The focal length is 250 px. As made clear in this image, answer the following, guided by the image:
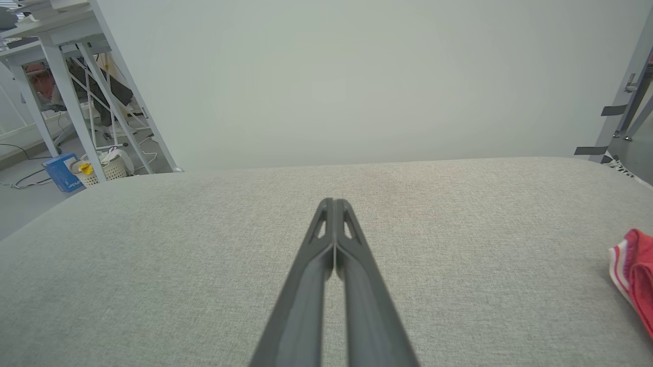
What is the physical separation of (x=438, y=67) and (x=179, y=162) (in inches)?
26.27

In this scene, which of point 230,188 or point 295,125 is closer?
point 230,188

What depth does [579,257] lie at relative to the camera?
227 millimetres

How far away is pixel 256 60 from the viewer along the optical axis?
0.520 meters

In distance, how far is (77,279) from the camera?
284 millimetres

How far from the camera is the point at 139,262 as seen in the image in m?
0.297

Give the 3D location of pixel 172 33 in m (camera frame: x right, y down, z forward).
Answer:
(-0.327, -0.316, 0.522)

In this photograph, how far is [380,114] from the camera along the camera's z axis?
0.537 meters

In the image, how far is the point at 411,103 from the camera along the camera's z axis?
1.693ft

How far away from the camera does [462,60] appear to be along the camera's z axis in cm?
46.2

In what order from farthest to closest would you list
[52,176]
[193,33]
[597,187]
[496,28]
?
[52,176] → [193,33] → [496,28] → [597,187]

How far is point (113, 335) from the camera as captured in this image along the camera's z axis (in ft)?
0.722

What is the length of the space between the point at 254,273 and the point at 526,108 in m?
0.593

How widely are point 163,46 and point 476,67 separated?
2.134 ft

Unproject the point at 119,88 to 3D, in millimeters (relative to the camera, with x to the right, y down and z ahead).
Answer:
(-1500, -677, 1768)

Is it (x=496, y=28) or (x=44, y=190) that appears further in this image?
(x=44, y=190)

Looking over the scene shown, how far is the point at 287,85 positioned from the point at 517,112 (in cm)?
47.9

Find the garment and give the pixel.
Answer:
(635, 276)
